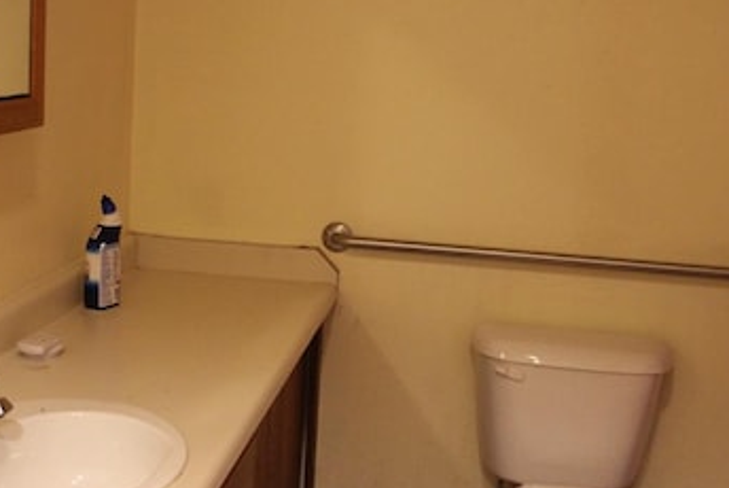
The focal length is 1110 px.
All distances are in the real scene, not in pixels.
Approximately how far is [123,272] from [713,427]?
1.43 m

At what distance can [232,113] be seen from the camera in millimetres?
2597

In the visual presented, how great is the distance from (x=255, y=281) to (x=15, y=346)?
0.75m

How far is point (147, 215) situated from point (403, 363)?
0.72 metres

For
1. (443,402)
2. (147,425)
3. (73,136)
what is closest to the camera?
(147,425)

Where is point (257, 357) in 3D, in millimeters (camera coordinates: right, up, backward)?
(-194, -204, -2006)

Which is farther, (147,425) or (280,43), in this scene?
(280,43)

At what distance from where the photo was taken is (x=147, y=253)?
267 cm

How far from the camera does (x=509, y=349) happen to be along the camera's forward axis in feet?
8.02

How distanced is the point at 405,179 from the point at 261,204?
0.35 m

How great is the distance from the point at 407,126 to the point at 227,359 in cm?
83

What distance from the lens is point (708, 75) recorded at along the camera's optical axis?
8.18 feet

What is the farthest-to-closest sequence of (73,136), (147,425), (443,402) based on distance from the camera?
(443,402) > (73,136) > (147,425)

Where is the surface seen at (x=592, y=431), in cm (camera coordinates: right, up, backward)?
(49, -41, -246)

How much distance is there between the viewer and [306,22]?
254 centimetres

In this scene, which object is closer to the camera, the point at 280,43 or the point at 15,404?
the point at 15,404

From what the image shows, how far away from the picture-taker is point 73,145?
88.7 inches

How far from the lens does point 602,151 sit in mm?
2542

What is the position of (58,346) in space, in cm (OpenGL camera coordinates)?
(-54, -18, -194)

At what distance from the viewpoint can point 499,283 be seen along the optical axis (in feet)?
8.58

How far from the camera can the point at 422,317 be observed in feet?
8.69

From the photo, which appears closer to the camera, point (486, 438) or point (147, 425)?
point (147, 425)

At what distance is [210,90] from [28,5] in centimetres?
78
